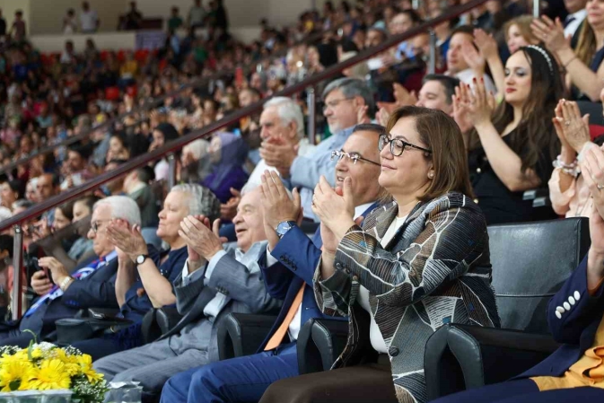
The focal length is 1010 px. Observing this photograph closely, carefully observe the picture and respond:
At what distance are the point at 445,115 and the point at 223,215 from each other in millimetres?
1967

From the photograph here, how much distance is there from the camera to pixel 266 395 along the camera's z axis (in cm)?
250

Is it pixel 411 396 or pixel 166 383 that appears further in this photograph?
pixel 166 383

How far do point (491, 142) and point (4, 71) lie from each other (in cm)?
1292

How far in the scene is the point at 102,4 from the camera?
1680 cm

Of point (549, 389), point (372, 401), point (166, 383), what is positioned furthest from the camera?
point (166, 383)

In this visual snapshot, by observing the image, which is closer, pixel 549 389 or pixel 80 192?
pixel 549 389

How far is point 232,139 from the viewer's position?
4.88 m

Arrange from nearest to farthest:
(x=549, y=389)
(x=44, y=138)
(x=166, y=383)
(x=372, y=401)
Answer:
(x=549, y=389) < (x=372, y=401) < (x=166, y=383) < (x=44, y=138)

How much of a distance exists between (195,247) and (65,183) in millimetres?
4035

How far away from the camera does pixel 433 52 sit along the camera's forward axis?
550cm

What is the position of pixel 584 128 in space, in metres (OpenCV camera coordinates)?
(0.92, -0.24, 3.29)

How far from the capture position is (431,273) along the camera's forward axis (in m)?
2.32

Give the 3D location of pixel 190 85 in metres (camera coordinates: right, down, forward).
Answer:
(-0.95, -0.99, 8.66)

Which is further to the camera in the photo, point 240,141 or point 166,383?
point 240,141

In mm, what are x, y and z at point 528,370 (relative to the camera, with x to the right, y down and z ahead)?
(500, 373, 2244)

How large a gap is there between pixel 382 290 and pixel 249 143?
2554 mm

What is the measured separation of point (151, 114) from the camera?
827 cm

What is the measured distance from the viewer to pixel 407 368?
2373 mm

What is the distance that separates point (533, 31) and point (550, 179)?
1264 mm

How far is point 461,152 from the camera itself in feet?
8.40

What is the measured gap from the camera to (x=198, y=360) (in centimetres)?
342

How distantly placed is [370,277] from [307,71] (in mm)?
5447
